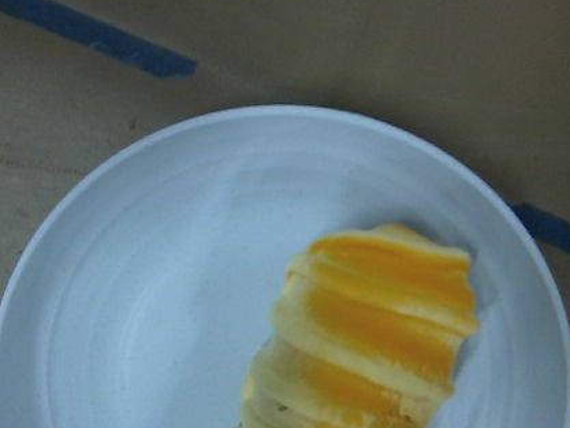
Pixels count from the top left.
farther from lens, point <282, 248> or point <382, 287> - Point <282, 248>
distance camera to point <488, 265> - 21.7 cm
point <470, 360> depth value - 22.8 cm
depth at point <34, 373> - 22.4 cm
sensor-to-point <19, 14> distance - 22.3 cm
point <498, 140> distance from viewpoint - 22.9 cm
